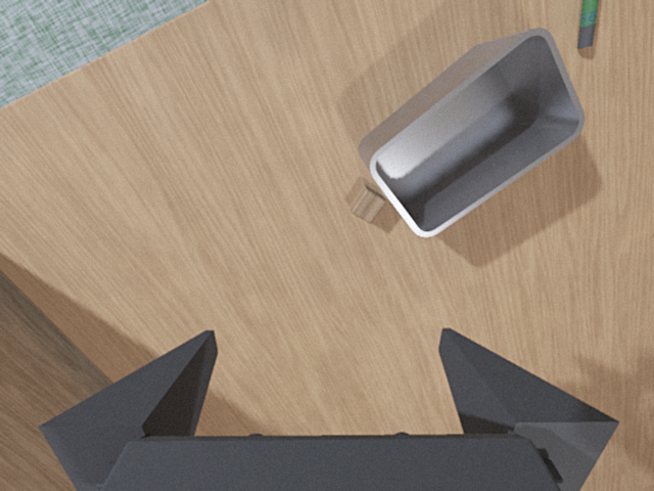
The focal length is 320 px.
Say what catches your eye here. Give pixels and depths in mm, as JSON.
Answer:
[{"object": "bin", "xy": [474, 129], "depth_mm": 299}, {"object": "battery", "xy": [588, 24], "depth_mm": 260}, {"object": "block", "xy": [367, 204], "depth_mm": 308}]

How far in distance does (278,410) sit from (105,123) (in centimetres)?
41.3

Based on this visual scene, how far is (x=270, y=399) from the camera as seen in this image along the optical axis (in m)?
0.454

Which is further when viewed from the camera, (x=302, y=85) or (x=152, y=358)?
(x=152, y=358)

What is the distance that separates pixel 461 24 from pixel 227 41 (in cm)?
19.5

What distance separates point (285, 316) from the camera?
1.283 feet

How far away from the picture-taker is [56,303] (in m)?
0.373

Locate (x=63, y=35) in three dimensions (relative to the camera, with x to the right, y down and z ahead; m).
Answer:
(-0.727, -0.580, 0.883)

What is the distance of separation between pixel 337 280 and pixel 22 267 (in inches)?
13.67

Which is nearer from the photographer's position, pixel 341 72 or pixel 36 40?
pixel 341 72

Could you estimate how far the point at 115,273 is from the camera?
0.358 m

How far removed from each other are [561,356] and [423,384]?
18.9 cm

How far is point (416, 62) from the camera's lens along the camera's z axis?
27.6 centimetres

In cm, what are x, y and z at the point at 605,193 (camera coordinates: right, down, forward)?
(29.1, -5.4, 33.4)

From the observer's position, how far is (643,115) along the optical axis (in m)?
0.301

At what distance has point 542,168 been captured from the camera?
0.320 meters

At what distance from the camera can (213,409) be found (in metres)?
0.460

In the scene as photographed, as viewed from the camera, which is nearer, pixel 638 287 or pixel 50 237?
pixel 50 237
